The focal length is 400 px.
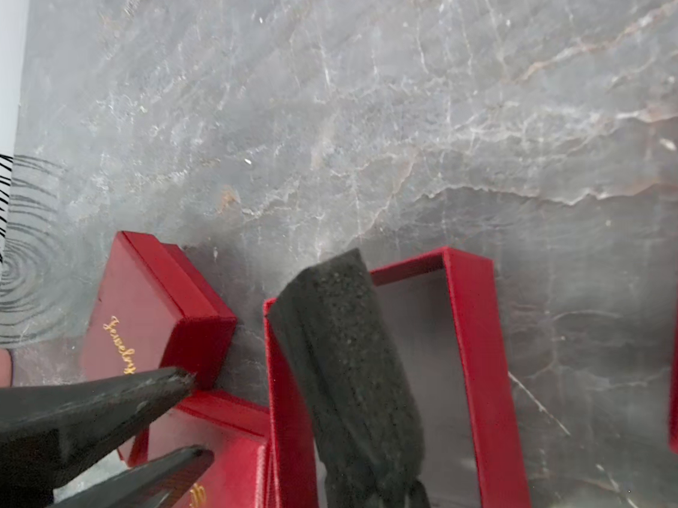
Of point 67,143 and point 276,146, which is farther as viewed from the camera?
point 67,143

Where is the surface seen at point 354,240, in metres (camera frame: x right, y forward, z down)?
(0.008, 0.172, -0.005)

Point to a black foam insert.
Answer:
(345, 352)

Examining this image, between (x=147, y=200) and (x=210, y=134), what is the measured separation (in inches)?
3.22

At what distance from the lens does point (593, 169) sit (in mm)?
111

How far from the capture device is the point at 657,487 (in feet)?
0.303

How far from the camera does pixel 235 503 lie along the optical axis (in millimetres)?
152

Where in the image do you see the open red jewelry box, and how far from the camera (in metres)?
[481,382], 0.105 metres

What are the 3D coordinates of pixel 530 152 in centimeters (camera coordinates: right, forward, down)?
(6.2, 12.4, -3.0)

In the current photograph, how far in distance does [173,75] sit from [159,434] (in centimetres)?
21.6

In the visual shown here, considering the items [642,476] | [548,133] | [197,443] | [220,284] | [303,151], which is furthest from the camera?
[220,284]

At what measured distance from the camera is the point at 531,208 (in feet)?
0.400

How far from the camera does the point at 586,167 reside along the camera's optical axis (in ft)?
0.367

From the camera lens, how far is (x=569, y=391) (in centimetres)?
10.9

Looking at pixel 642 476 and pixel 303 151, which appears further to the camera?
pixel 303 151

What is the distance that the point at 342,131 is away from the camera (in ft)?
0.597

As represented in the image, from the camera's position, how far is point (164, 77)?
30.3cm

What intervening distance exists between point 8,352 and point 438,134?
1.850ft

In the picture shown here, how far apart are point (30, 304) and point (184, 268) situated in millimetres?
338
